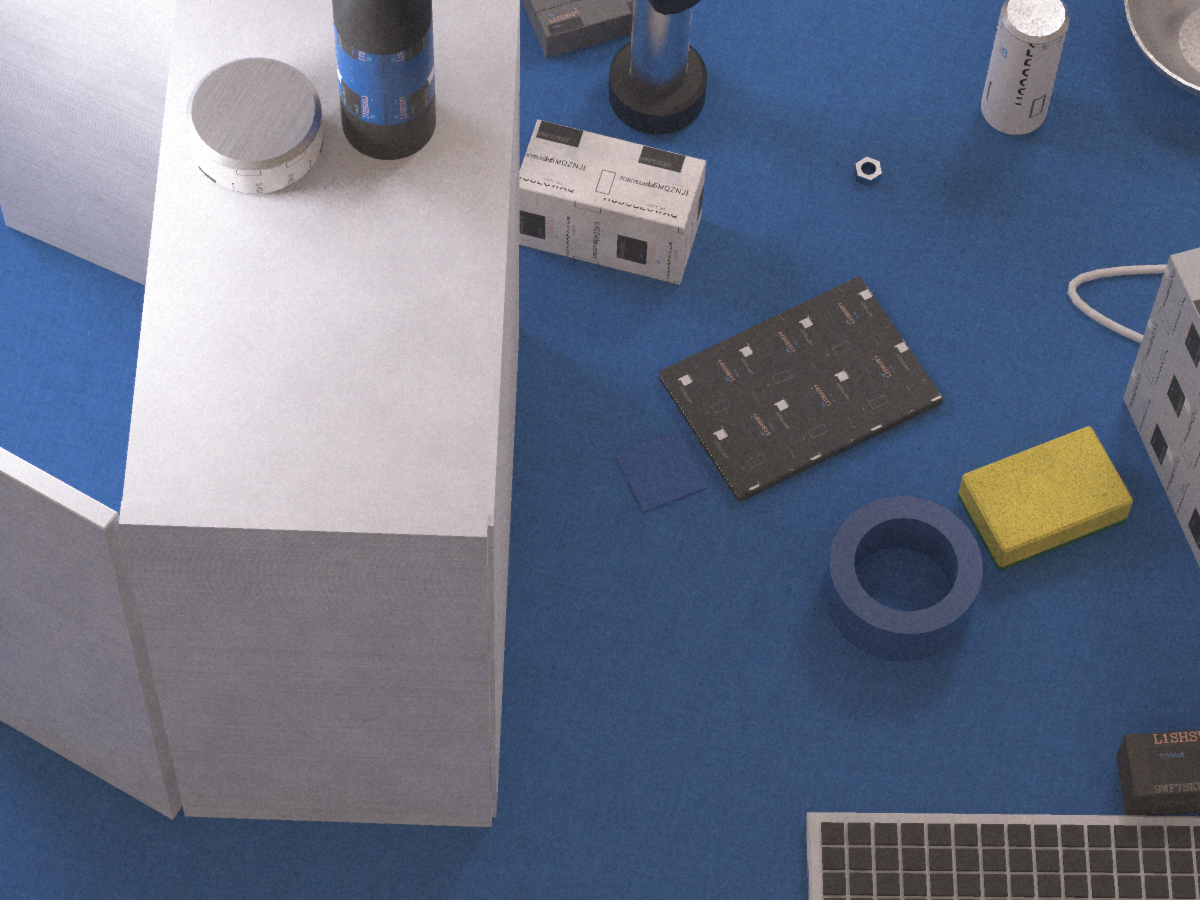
Query: Need to know if the can @ (x=254, y=125) is further from the camera than the box @ (x=609, y=201). Write 1 for yes and 0 for no.
Result: 0
Query: which one closer to camera, point (x=272, y=386) or point (x=871, y=833)?
Result: Point (x=272, y=386)
Query: how far apart point (x=299, y=800) and the box @ (x=609, y=201)
Result: 0.52 m
